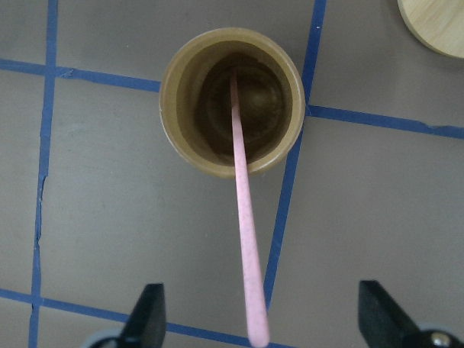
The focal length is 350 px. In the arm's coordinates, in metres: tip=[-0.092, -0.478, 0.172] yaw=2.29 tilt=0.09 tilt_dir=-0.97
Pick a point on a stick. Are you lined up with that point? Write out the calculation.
Stick: at (246, 233)
Where the gripper would land: (259, 292)
Error right in the image ≈ -0.005 m
Error up in the image ≈ 0.026 m
Image right, in the arm's axes = (cos(yaw), sin(yaw)) = (cos(2.29), sin(2.29)) = (-0.659, 0.752)
Image up, in the arm's axes = (-sin(yaw), cos(yaw)) = (-0.752, -0.659)
Move = error right * image right + error up * image up = -0.005 * (-0.659, 0.752) + 0.026 * (-0.752, -0.659) = (-0.016, -0.021) m
Goal = tip + move = (-0.092, -0.478) + (-0.016, -0.021) = (-0.108, -0.499) m
Distance to move = sqrt((-0.016)^2 + (-0.021)^2) = 0.026 m
Lined up (within 0.02 m)? 0.026 >= 0.02, so no
